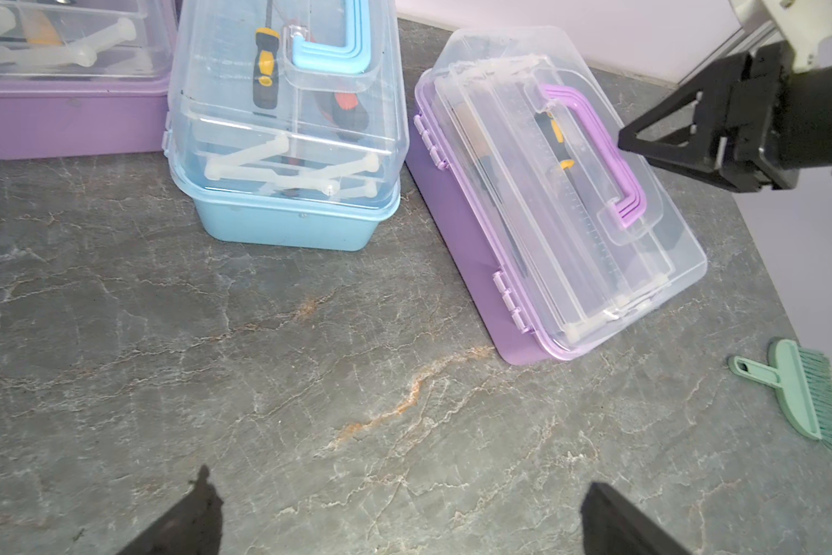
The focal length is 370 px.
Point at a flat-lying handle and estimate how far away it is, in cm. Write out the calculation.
Location: (632, 204)
Opposite edges: (559, 85), (639, 217)
Apparent span = sqrt((639 - 559)^2 + (217 - 85)^2) = 154 px
Real span: about 14.5 cm
Distance from the camera = focal length * real span / apparent span = 370 * 14.5 / 154 = 34.8 cm
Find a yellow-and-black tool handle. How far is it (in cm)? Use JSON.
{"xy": [266, 38], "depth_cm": 23.9}
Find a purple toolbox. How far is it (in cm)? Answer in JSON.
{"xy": [36, 58], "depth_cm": 22.2}
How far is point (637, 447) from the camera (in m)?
0.375
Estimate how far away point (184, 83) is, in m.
0.217
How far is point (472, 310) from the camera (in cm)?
36.5
